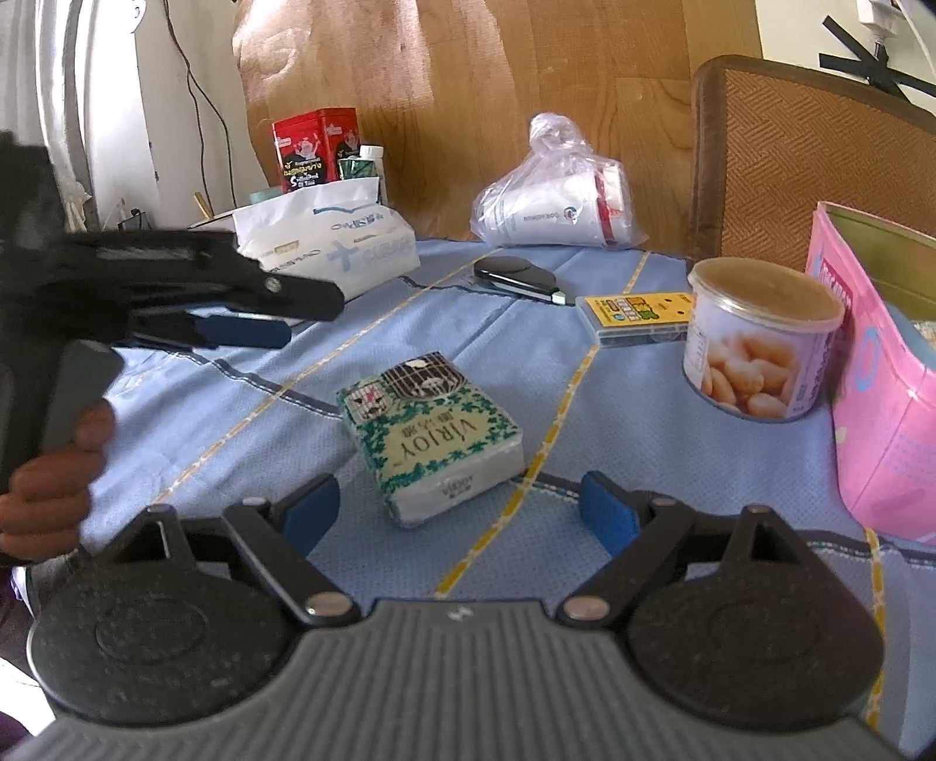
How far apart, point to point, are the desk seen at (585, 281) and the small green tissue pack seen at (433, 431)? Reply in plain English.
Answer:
approx 23 cm
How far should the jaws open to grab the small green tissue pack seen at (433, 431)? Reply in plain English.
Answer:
Just about 6 cm.
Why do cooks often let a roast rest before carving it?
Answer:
Resting lets the juices settle back through the meat so less runs out when it is cut.
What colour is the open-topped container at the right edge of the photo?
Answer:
The container is pink.
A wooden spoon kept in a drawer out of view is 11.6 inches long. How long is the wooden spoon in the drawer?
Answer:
The wooden spoon is 11.6 inches long.
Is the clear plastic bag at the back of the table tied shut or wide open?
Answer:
Tied shut
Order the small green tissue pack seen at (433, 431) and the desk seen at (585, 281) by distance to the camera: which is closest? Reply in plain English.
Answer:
The small green tissue pack is closest.
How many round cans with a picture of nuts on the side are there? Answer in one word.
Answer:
One
